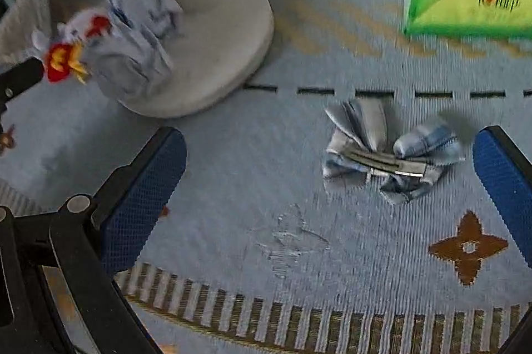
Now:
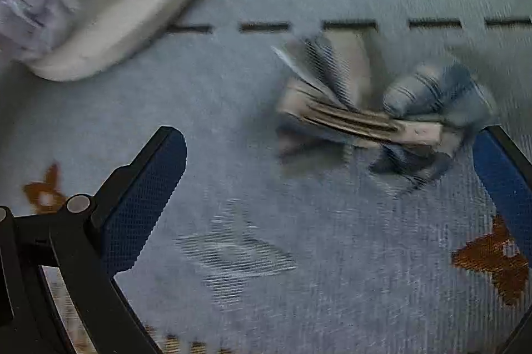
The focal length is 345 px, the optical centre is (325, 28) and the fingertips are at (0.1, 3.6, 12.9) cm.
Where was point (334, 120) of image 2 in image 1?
[360, 158]
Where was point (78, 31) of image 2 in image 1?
[171, 82]
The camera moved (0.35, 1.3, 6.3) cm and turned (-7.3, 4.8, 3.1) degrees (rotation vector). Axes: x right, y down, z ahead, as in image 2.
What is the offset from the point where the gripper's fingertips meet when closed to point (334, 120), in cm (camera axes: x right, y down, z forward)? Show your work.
Match in image 1: (360, 158)
Lens distortion: too large to triangulate
Depth by eye ≈ 10.5 cm
Right of the camera = (x − centre x) × depth ÷ focal length = (334 − 325) × 10.5 ÷ 345 = 0.3 cm
Down from the camera = (y − centre y) × depth ÷ focal length = (120 − 28) × 10.5 ÷ 345 = 2.8 cm
Offset = (right, down, depth) − fingertips = (0.3, 2.8, 10.5) − (0.1, 3.6, 12.9) = (0.2, -0.8, -2.4) cm
Would closing now pinch that exact spot? maybe
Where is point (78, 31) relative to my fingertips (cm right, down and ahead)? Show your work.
Match in image 1: (171, 82)
Lens distortion: too large to triangulate
Depth by eye ≈ 13.6 cm
Right of the camera ≈ -12.0 cm
Down from the camera ≈ 0.1 cm
Offset = (right, down, depth) − fingertips = (-12.0, 0.1, 13.6) − (0.1, 3.6, 12.9) = (-12.1, -3.5, 0.7) cm
Would closing now pinch that exact spot? no
